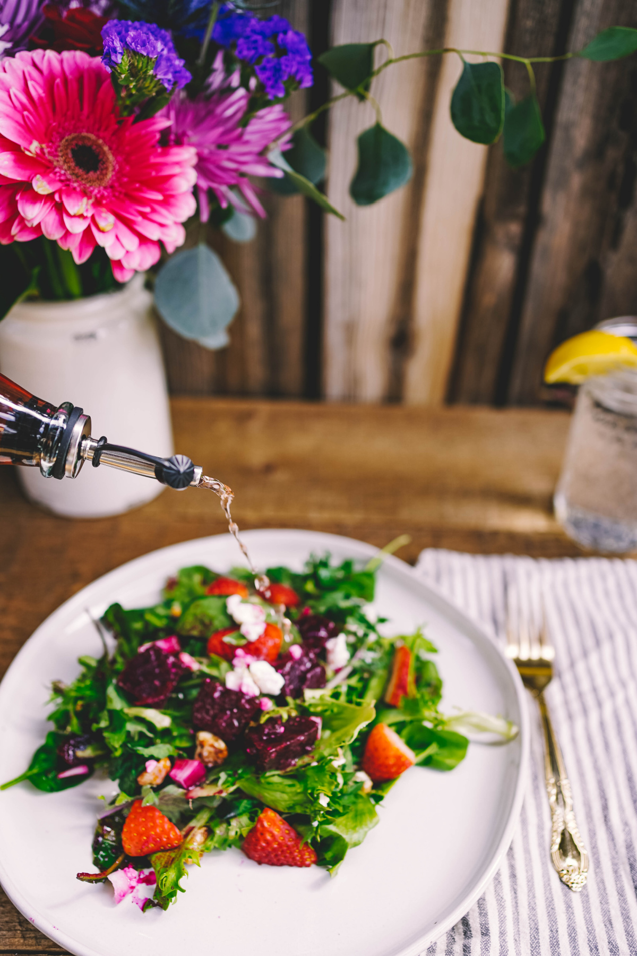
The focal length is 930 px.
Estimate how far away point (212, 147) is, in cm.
44.9
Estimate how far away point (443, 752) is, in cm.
44.0
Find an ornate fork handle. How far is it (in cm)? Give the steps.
Pixel: (562, 812)
Opposite edges: (541, 693), (576, 892)
Span in the image = √((576 − 541)² + (892 − 693)²) = 202 px
Actual span ≈ 9.1 cm
Depth = focal length × actual span ÷ span in the image = 930 × 9.1 ÷ 202 = 41.9 cm
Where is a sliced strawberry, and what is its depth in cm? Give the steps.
Pixel: (277, 842)
Opposite edges: (250, 830), (315, 861)
Span in the image = √((315 − 250)² + (861 − 830)²) = 72 px
Actual span ≈ 3.1 cm
Depth = focal length × actual span ÷ span in the image = 930 × 3.1 ÷ 72 = 40.0 cm
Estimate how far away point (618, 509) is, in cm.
57.0
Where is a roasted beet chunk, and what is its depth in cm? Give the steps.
Pixel: (280, 742)
Opposite edges: (247, 754), (318, 727)
Span in the image = √((318 − 247)² + (754 − 727)²) = 76 px
Actual span ≈ 3.4 cm
Depth = focal length × actual span ÷ span in the image = 930 × 3.4 ÷ 76 = 41.6 cm
